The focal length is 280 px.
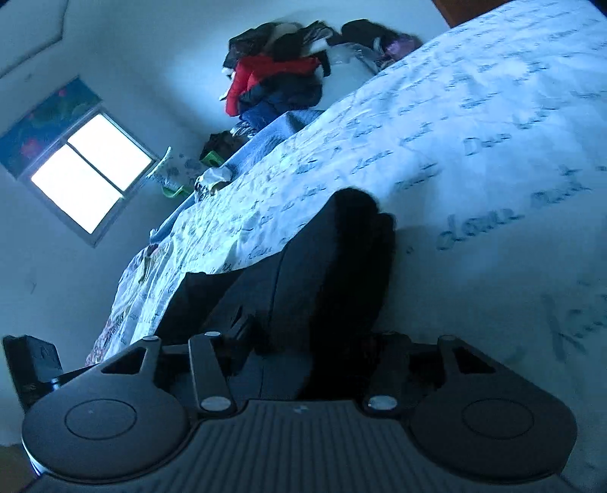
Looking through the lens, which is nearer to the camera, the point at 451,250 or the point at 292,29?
the point at 451,250

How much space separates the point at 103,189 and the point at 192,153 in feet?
3.315

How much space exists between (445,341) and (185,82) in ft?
10.076

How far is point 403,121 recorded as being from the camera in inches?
10.26

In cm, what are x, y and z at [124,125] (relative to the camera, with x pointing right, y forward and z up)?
(-183.2, 228.0, 135.9)

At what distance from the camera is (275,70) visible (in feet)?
4.852

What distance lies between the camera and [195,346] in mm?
84

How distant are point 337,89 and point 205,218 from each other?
135.4 centimetres

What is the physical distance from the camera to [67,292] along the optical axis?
163.9 cm

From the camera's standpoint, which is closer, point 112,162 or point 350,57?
point 350,57

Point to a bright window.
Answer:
[90,178]

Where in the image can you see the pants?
(334, 273)

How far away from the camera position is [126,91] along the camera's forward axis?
7.503 feet

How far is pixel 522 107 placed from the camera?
13.8 cm

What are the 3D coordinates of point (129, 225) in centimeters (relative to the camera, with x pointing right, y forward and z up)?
(-153.5, 217.7, 28.4)

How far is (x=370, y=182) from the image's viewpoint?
0.787 feet

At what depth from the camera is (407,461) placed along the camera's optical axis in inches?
1.54

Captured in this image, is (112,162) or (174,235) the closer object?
(174,235)

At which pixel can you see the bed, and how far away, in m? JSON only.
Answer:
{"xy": [474, 151], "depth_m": 0.160}

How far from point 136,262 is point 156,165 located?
1.622 metres
